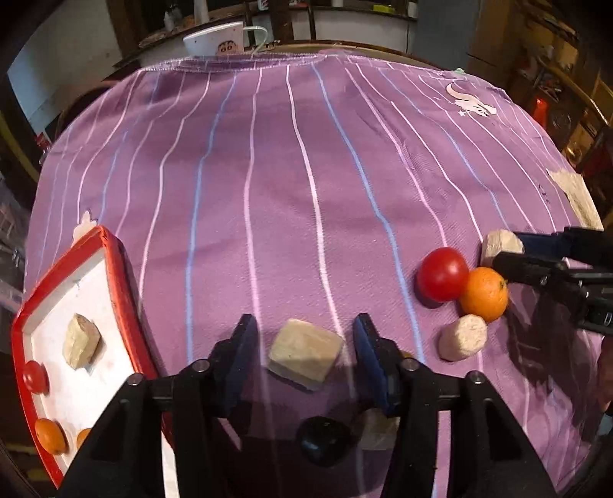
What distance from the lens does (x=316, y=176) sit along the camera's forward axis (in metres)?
0.168

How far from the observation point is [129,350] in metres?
0.088

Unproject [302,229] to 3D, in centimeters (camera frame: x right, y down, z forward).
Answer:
(-0.2, -1.8, 14.6)

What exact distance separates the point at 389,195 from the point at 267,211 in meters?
0.088

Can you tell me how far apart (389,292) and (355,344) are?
0.037 metres

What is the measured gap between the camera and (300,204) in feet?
0.506

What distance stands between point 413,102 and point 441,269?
26.3 cm

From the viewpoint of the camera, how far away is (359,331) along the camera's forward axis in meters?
0.108

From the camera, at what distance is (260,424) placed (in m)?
0.099

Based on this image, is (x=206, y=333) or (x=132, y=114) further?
(x=132, y=114)

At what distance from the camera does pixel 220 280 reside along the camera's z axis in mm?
134

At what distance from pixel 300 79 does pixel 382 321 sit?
0.314 m

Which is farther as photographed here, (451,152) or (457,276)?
(451,152)

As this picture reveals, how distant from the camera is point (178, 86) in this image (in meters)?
0.248

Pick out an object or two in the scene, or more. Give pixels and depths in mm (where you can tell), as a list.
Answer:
- small red fruit [35, 377]
- pale cut chunk [305, 354]: 98 mm
- purple striped cloth [307, 161]: 176 mm
- dark fruit [326, 441]: 81 mm

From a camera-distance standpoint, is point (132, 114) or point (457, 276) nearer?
point (457, 276)

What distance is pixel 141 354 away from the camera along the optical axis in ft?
0.315

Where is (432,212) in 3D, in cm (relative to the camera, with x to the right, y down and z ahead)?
(9.4, -3.4, 15.4)
